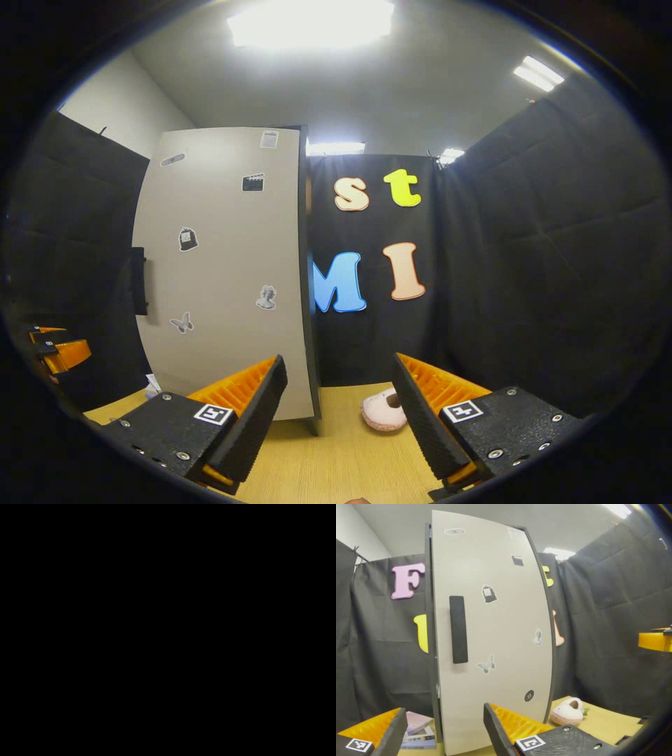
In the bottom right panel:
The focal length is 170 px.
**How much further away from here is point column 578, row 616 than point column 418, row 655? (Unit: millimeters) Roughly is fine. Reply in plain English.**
How much farther point column 578, row 616 is than point column 418, row 655 from the camera: 317 mm.

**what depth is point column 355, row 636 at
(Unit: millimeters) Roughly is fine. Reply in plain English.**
The camera sees point column 355, row 636 at a depth of 769 mm.

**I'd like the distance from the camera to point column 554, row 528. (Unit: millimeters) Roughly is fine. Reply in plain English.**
Point column 554, row 528 appears at a camera distance of 2086 mm.

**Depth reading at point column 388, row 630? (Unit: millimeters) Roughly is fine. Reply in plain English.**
Along the camera's viewing axis, point column 388, row 630 is 890 mm out.

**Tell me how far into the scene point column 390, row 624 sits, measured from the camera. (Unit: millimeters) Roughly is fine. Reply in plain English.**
Point column 390, row 624 sits 909 mm from the camera.

